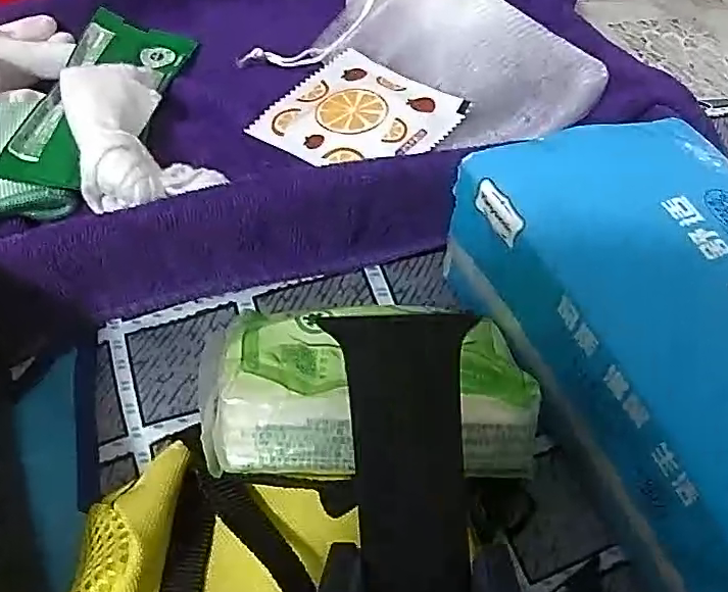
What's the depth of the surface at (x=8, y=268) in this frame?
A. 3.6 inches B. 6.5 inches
B. 6.5 inches
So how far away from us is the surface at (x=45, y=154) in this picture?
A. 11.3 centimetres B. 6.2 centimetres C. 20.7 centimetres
C. 20.7 centimetres
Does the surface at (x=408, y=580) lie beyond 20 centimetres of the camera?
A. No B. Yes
A. No
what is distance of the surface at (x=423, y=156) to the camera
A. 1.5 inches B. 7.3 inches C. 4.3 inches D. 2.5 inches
B. 7.3 inches
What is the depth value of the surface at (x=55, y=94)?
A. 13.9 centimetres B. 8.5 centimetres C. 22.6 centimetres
C. 22.6 centimetres
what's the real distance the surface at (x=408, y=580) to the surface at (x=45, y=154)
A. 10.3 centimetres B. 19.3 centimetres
B. 19.3 centimetres
